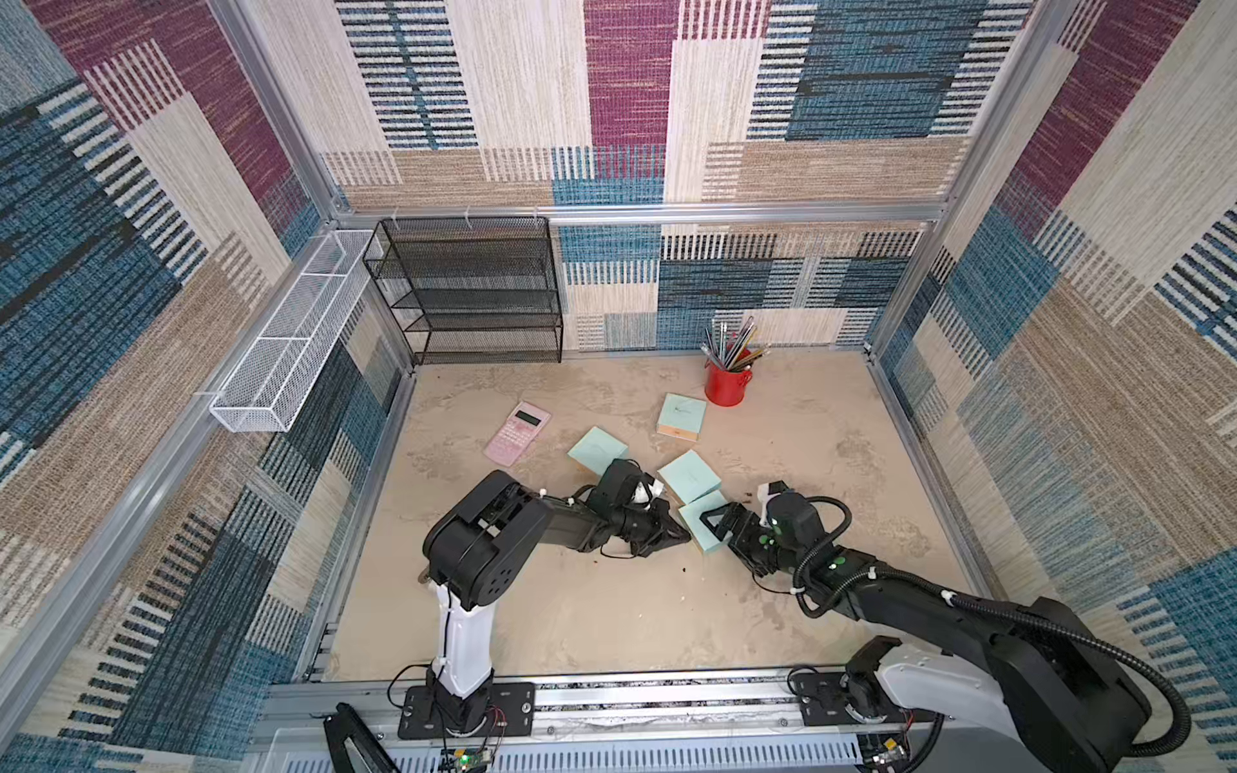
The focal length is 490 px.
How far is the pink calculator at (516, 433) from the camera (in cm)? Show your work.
Real span: about 15.8 cm
Edges: (495, 461), (538, 405)
Span in pixels = sqrt((538 - 495)^2 + (461 - 405)^2) = 71 px
Depth = focal length * real span / span in pixels = 490 * 15.8 / 71 = 109.0 cm
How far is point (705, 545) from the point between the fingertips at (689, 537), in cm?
4.1
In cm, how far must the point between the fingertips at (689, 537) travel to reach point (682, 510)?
5.0
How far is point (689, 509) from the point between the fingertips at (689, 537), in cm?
5.1
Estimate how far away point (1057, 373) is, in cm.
74.2
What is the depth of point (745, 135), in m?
0.861
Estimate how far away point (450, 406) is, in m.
1.139
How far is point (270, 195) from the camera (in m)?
0.797
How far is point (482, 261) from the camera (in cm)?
106.3
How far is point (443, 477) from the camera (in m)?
1.015
